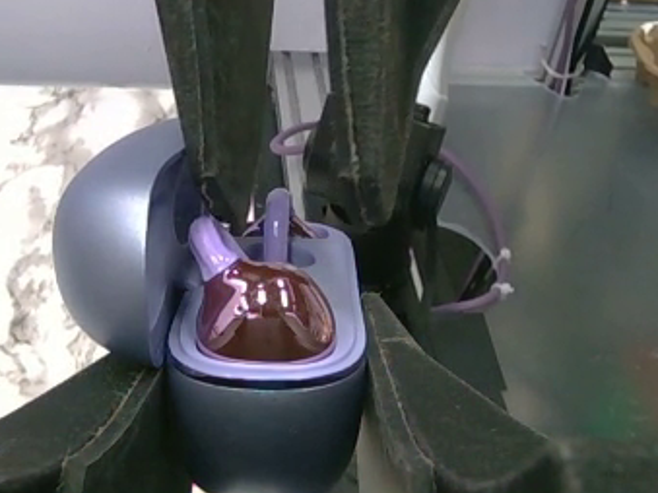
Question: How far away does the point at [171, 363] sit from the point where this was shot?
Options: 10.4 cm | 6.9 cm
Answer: 10.4 cm

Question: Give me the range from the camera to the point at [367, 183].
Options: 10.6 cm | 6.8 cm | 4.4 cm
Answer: 10.6 cm

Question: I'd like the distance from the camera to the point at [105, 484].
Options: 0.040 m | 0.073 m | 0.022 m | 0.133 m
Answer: 0.073 m

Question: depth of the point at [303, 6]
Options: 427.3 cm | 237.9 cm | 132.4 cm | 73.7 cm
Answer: 73.7 cm

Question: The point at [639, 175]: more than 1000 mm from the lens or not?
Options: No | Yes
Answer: No

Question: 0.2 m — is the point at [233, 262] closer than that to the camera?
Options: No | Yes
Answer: Yes

